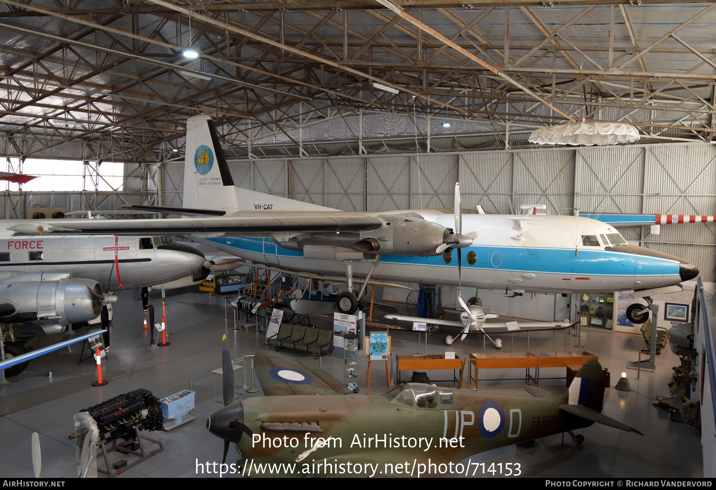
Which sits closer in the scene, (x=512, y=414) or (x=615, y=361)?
(x=512, y=414)

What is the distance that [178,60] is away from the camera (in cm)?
1992

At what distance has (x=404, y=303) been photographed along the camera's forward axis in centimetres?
2334

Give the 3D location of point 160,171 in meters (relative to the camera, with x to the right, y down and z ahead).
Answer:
(-17.72, -6.60, 38.97)

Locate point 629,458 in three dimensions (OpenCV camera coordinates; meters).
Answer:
(5.45, 4.29, 8.73)

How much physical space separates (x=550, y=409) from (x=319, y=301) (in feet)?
37.3

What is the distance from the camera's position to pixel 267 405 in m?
7.13

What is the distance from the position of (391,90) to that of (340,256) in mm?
5876

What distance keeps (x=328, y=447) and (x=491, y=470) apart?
3.45 m

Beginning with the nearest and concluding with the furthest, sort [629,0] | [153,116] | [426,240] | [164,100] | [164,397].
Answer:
[629,0], [164,397], [426,240], [164,100], [153,116]

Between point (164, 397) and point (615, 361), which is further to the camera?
point (615, 361)

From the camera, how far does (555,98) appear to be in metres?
15.2

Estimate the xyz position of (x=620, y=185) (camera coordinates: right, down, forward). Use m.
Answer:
(11.99, -2.73, 19.84)

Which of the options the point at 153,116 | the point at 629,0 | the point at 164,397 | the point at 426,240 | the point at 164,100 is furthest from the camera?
the point at 153,116

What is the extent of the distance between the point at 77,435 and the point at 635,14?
14753mm

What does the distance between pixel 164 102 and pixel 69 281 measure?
12.2 m

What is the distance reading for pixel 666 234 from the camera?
62.6ft

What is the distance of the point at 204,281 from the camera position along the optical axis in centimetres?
2528

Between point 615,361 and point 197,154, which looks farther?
point 197,154

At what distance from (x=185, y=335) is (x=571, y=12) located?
53.7 ft

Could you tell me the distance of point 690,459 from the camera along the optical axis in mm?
8711

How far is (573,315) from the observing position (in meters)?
19.1

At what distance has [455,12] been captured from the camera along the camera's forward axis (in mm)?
12430
